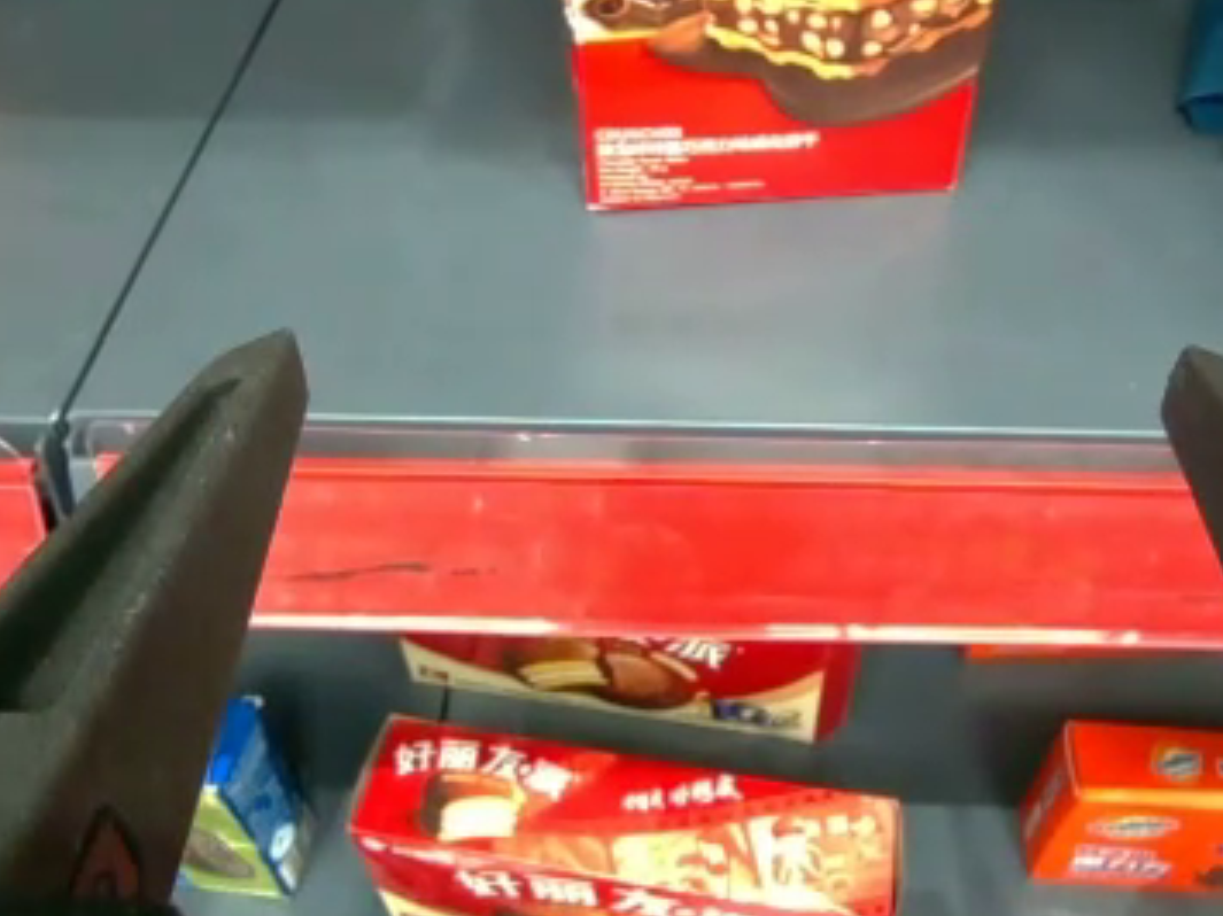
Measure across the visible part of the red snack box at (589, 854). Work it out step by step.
Physical size ≈ 24.3 cm
Opposite edges: (353, 814), (892, 907)
Apparent size = √((892 - 353)² + (907 - 814)²) = 547 px
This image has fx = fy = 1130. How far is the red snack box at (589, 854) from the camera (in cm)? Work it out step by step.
Distance = focal length · physical size / apparent size = 1130 · 24.3 / 547 = 50.2 cm
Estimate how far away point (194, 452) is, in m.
0.101
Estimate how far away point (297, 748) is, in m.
0.634
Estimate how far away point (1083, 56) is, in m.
0.347
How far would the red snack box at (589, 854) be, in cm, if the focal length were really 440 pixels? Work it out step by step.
Distance = focal length · physical size / apparent size = 440 · 24.3 / 547 = 19.5 cm
